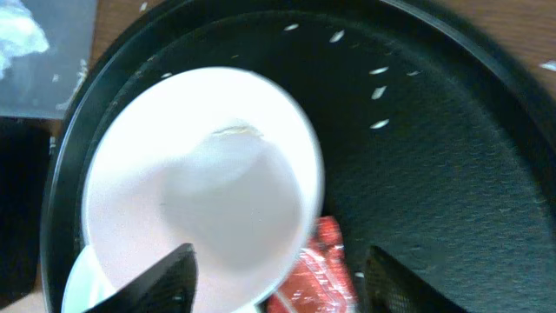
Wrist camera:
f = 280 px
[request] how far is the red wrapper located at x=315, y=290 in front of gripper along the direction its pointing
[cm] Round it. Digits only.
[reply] 4
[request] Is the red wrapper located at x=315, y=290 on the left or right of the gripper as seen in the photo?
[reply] right
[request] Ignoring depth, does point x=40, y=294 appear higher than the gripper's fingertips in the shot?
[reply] no
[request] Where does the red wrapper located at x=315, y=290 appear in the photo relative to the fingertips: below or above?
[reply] below
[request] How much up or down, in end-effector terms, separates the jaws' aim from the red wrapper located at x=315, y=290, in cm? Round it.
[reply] 6 down
